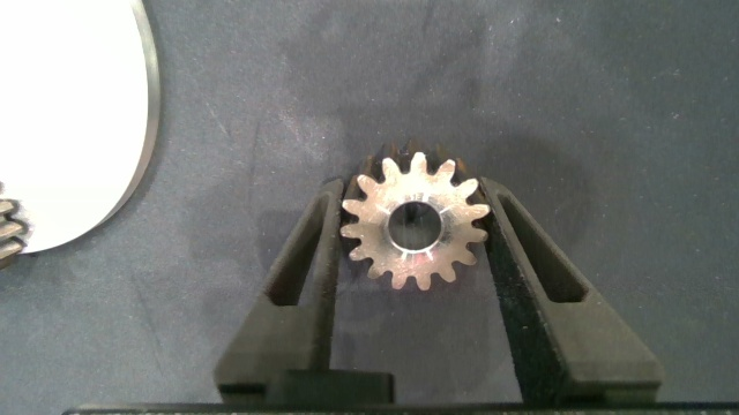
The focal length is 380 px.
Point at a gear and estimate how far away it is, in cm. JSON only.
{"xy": [413, 229], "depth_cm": 11.5}
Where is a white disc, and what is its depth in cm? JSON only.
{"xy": [77, 69], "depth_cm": 11.2}
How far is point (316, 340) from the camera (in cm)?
6.9
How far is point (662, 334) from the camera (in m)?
0.14
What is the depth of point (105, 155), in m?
0.12
